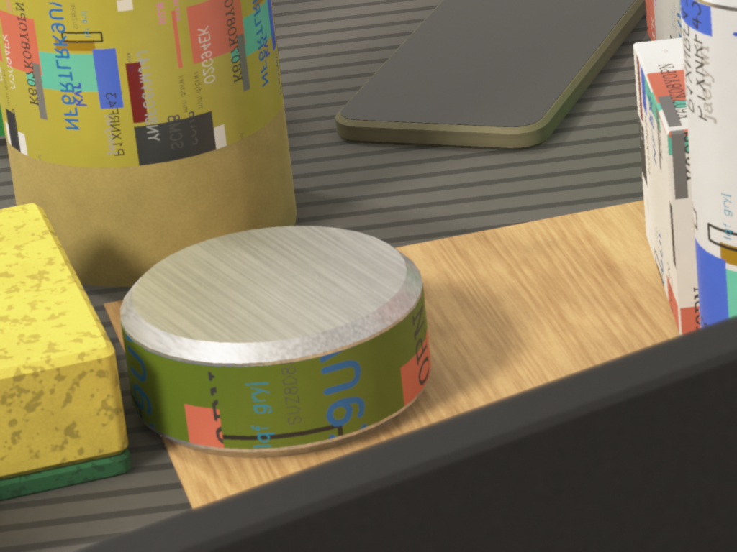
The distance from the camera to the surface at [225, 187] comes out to 1006 millimeters.
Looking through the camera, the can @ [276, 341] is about 883 millimeters away.
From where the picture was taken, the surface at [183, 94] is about 988 millimeters away.
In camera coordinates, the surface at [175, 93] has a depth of 987 millimeters.
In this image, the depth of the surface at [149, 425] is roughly 911 millimeters.
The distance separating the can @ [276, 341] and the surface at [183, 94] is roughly 131 millimeters.
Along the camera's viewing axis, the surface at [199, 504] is 877 millimeters out.
